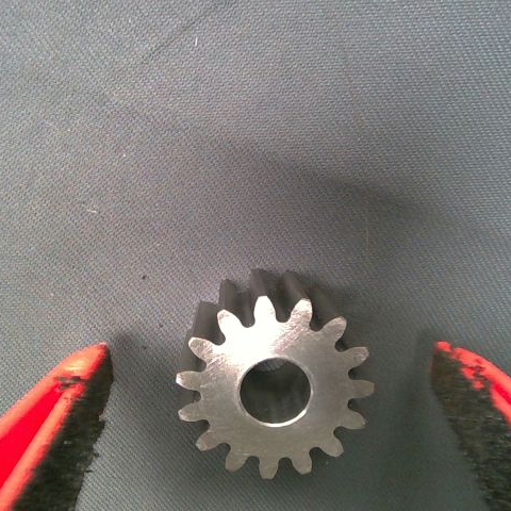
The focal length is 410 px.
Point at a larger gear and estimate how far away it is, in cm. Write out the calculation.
Pixel: (274, 385)
Opposite edges: (256, 457), (300, 283)
Apparent size = sqrt((300 - 256)^2 + (457 - 283)^2) = 179 px
True size ≈ 3.8 cm
Depth = focal length * true size / apparent size = 410 * 3.8 / 179 = 8.7 cm
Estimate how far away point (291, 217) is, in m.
0.10
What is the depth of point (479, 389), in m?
0.08
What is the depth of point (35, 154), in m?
0.10
